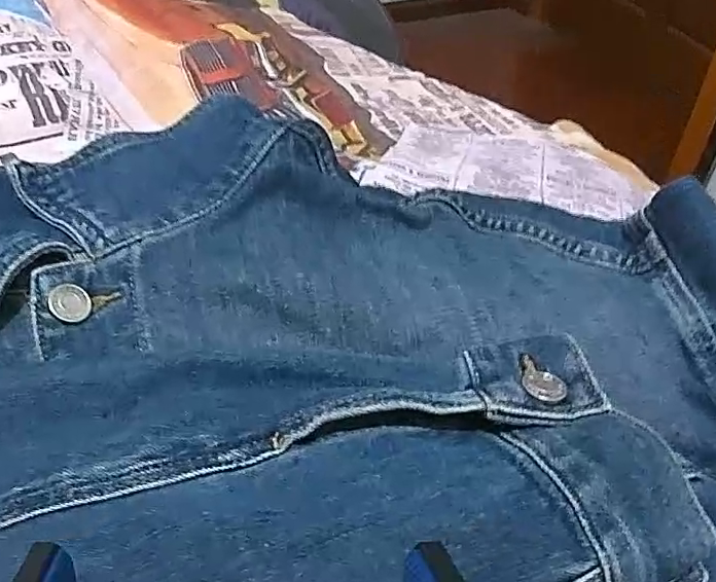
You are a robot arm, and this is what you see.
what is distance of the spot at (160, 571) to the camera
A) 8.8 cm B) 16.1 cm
B)
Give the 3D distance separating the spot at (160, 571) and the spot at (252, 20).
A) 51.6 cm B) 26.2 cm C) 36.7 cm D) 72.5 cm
A)
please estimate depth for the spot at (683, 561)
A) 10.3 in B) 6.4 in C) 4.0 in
B)
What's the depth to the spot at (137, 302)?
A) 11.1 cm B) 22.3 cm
B)
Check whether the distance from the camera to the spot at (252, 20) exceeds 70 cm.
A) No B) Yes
A)
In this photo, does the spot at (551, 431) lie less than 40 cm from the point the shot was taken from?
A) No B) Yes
B)
